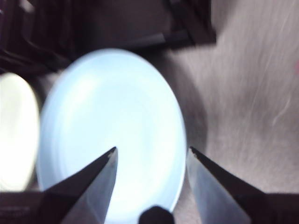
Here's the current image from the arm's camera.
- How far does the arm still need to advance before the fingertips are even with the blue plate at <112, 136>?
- Roughly 10 cm ahead of the tips.
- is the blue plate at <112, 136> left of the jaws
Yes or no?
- yes
